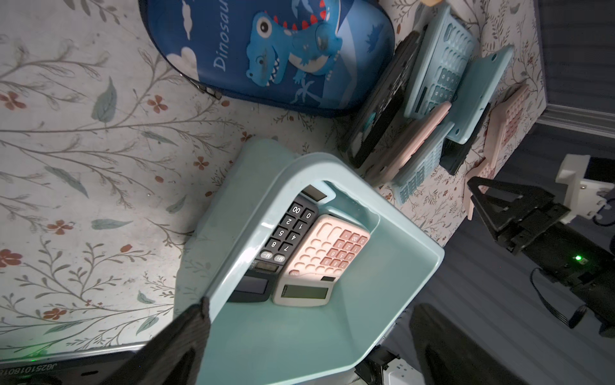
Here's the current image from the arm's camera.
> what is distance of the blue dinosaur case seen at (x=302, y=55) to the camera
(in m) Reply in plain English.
Approximately 0.192m.
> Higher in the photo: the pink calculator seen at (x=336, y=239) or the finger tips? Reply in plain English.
The pink calculator seen at (x=336, y=239) is higher in the photo.
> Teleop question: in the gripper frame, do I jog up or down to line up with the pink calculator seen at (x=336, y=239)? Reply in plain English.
Shift down.
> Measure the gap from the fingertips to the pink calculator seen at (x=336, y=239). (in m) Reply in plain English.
Looks like 0.227m.
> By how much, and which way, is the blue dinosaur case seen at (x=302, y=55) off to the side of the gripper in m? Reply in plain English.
0.004m to the left, approximately.
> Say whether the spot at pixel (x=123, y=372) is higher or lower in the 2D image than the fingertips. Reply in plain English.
The spot at pixel (x=123, y=372) is lower in the 2D image.
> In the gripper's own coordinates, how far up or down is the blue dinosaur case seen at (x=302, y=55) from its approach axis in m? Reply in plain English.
Shift 0.103m up to line up.
